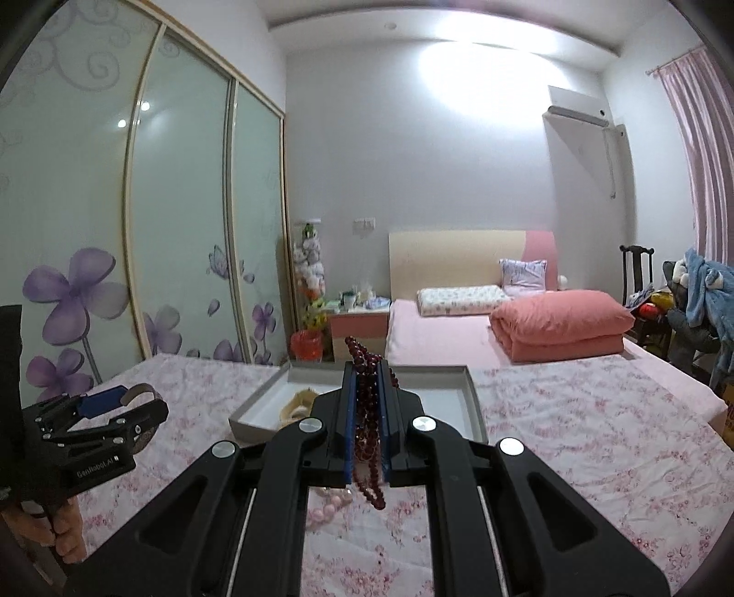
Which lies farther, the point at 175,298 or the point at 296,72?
the point at 296,72

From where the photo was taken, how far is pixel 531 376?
440 millimetres

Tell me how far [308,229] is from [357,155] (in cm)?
76.5

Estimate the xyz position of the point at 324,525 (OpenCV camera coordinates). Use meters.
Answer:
(-0.039, 0.211, 0.199)

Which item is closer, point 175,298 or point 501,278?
point 175,298

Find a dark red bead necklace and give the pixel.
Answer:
[367,441]

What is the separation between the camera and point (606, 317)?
3.127 feet

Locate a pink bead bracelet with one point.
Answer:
(328, 508)

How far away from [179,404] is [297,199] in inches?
87.36

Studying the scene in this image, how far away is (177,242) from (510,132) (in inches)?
103.59

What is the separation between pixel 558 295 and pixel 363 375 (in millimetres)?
1454

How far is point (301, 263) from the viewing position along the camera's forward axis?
2218mm

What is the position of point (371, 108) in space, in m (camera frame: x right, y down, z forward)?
(0.044, -1.671, 2.092)

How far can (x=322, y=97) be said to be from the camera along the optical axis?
2.120m

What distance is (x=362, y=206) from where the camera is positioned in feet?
7.467

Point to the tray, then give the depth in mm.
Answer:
(475, 404), 353 mm

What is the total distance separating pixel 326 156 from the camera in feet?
7.316

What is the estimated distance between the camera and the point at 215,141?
1335 mm

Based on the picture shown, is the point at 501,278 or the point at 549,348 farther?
the point at 501,278

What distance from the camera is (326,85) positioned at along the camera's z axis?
2091 millimetres
